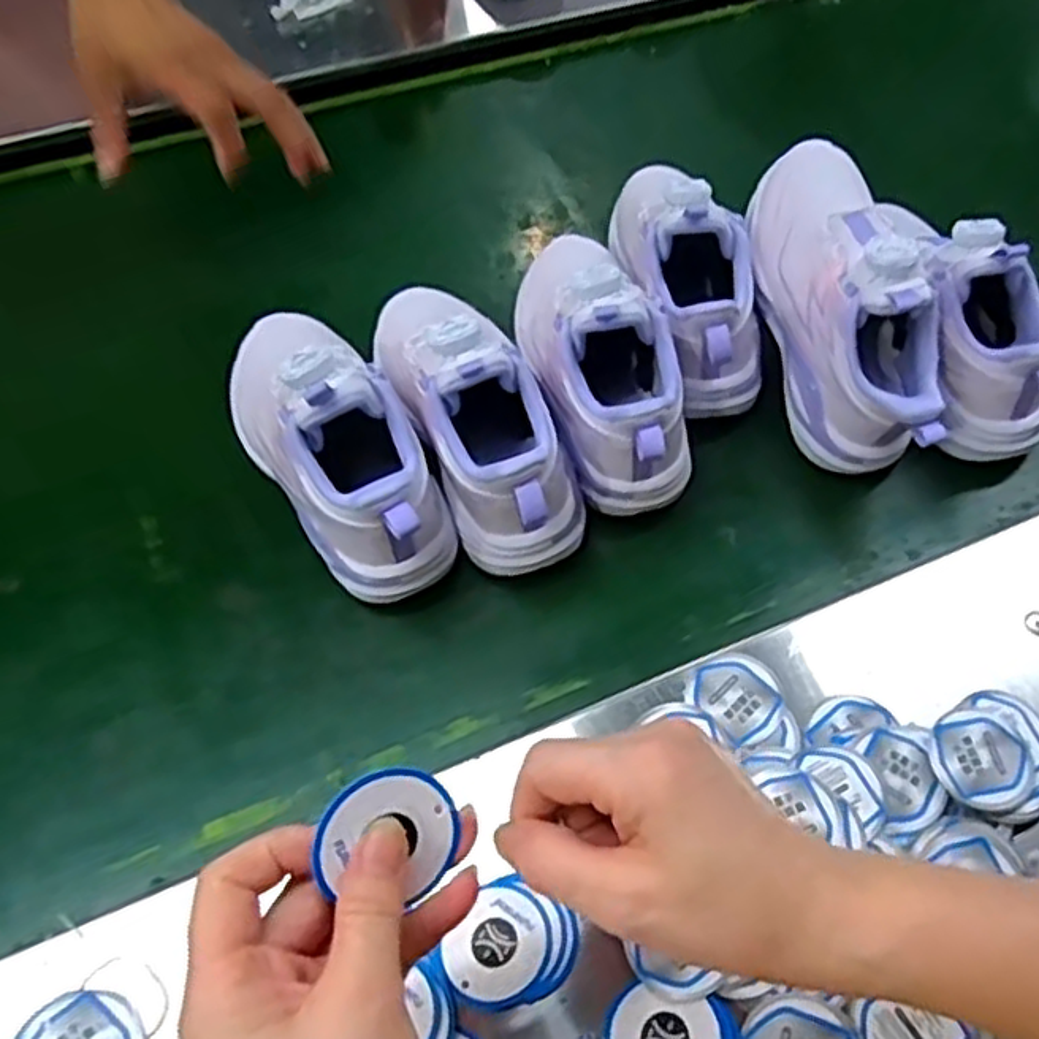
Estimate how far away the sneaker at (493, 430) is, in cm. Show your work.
Edges: (416, 287), (548, 567)
Real span across the line of sight ~ 17.7 cm
Apparent span = sqrt((548 - 416)**2 + (567 - 287)**2) = 310 px
Focal length ~ 910 px
Distance from the camera = focal length * real span / apparent span = 910 * 17.7 / 310 = 52.0 cm
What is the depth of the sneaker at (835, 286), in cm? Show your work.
Edges: (806, 140), (888, 467)
Real span across the line of sight ~ 19.9 cm
Apparent span = sqrt((888 - 806)**2 + (467 - 140)**2) = 337 px
Distance from the camera = focal length * real span / apparent span = 910 * 19.9 / 337 = 53.7 cm
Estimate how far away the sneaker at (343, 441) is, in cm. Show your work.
Edges: (251, 325), (434, 584)
Real span across the line of sight ~ 17.7 cm
Apparent span = sqrt((434 - 251)**2 + (584 - 325)**2) = 317 px
Distance from the camera = focal length * real span / apparent span = 910 * 17.7 / 317 = 50.8 cm
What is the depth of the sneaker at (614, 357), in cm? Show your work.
Edges: (551, 242), (669, 505)
Real span across the line of sight ~ 17.2 cm
Apparent span = sqrt((669 - 551)**2 + (505 - 242)**2) = 288 px
Distance from the camera = focal length * real span / apparent span = 910 * 17.2 / 288 = 54.3 cm
